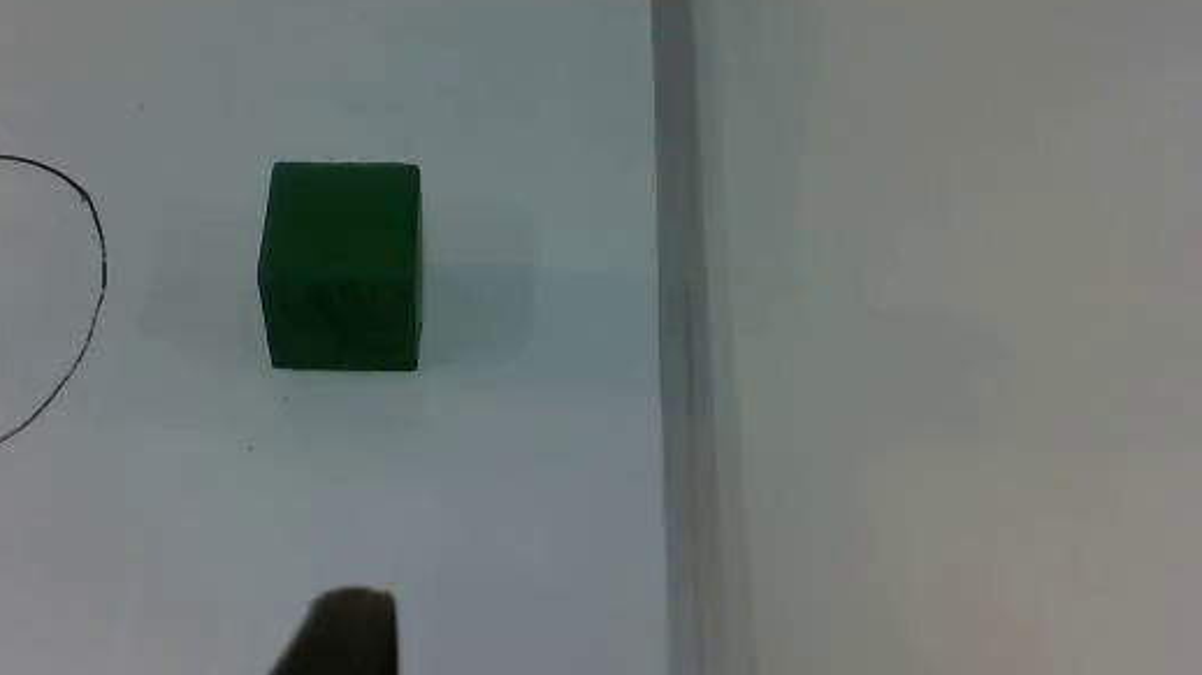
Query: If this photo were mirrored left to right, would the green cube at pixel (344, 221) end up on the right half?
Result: yes
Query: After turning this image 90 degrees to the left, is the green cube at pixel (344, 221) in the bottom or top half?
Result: bottom
